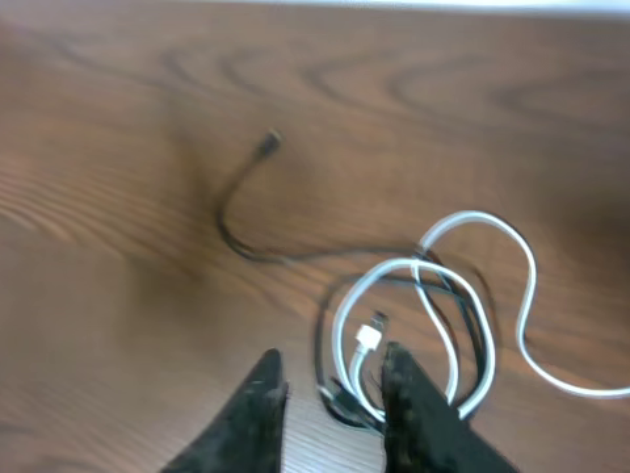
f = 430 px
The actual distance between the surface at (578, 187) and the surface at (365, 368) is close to 23.3 cm.
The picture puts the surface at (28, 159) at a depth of 54.2 cm.
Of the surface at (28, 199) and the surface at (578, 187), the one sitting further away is the surface at (28, 199).
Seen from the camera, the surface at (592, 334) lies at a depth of 31.2 cm.
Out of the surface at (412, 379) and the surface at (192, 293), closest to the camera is the surface at (412, 379).
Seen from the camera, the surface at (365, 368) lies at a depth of 34.9 cm.
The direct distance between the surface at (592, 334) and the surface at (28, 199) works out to 60.4 cm.
